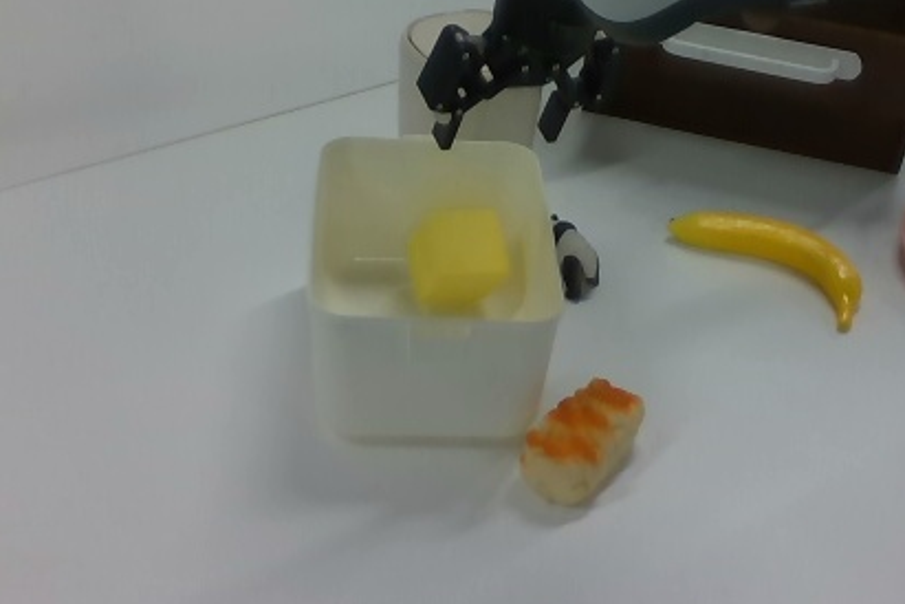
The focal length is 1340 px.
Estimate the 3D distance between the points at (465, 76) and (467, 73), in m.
0.002
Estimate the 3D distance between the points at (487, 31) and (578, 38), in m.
0.066
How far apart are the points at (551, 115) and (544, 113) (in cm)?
1.0
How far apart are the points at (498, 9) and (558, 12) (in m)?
0.050
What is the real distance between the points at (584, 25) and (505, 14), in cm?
5.5
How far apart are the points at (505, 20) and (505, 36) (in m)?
0.013
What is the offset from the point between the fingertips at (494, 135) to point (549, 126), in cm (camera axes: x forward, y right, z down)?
1.1, 4.2, -0.7
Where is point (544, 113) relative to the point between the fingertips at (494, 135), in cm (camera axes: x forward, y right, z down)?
1.5, 3.9, -1.7
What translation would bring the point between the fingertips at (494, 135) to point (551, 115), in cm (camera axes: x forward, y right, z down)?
0.7, 4.4, -1.5
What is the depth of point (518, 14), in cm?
90.2
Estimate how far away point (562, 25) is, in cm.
89.5
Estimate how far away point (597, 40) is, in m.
0.972
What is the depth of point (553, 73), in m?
0.956
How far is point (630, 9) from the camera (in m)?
0.725
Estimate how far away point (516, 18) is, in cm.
90.5
